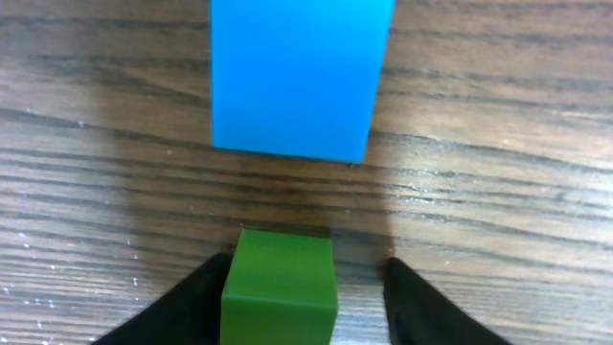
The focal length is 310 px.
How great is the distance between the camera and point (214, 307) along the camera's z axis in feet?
0.291

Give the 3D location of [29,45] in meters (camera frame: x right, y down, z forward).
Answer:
(-0.063, -0.030, 0.071)

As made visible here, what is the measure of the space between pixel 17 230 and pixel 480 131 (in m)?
0.132

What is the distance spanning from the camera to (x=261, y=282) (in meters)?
0.073

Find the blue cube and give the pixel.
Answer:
[298,78]

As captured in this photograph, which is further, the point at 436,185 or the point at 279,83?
the point at 436,185

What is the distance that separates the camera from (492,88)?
0.075 m

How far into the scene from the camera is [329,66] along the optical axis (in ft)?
0.159

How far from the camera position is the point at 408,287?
0.265 ft

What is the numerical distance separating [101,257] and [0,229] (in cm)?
2.8

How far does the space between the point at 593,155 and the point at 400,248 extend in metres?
0.056

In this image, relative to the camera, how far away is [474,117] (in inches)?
3.07

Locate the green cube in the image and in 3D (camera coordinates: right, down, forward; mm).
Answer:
(279, 282), at (-7, 25, 74)

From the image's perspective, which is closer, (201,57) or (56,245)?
(201,57)

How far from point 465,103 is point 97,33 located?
0.287 ft

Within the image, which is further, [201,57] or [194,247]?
[194,247]

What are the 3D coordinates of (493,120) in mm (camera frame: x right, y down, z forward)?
(47, -14, 78)

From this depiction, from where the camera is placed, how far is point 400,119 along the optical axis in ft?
0.256

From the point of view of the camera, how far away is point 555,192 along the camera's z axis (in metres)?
0.087
